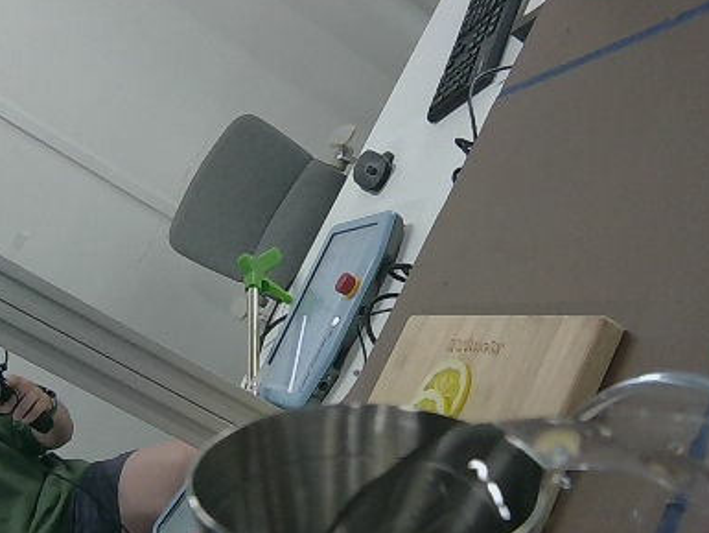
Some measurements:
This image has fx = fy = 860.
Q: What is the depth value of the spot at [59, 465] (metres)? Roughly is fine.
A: roughly 1.69 metres
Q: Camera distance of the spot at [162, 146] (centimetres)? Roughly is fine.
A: roughly 267 centimetres
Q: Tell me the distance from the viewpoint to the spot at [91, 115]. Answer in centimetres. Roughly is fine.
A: roughly 259 centimetres
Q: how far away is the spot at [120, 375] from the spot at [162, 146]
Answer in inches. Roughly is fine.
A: roughly 83 inches
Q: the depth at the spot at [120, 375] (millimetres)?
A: roughly 665 millimetres
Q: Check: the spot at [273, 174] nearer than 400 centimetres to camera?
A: yes
